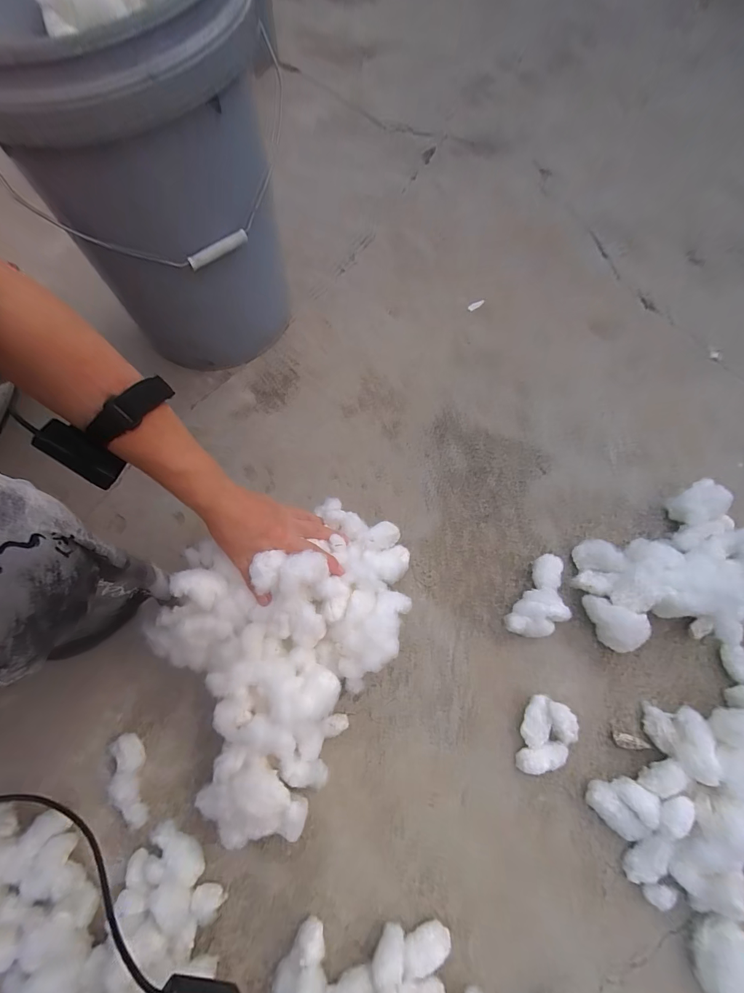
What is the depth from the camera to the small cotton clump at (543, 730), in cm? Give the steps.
Edge pixels: (542, 694), (542, 775)
True size parallel to the image plane ≈ 9.0 cm
Apparent size = 775 − 694 = 81 px
Focal length ≈ 370 px
Distance from the camera = focal length × true size ÷ apparent size = 370 × 9.0 ÷ 81 = 41.1 cm
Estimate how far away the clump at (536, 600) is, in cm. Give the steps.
Edge pixels: (561, 559), (523, 637)
True size parallel to the image plane ≈ 10.7 cm
Apparent size = √((561 − 523)² + (637 − 559)²) = 87 px
Distance from the camera = focal length × true size ÷ apparent size = 370 × 10.7 ÷ 87 = 45.5 cm
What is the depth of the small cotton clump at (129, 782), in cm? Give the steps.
Edge pixels: (129, 733), (132, 830)
True size parallel to the image plane ≈ 11.3 cm
Apparent size = √((132 − 129)² + (830 − 733)²) = 97 px
Distance from the camera = focal length × true size ÷ apparent size = 370 × 11.3 ÷ 97 = 43.1 cm
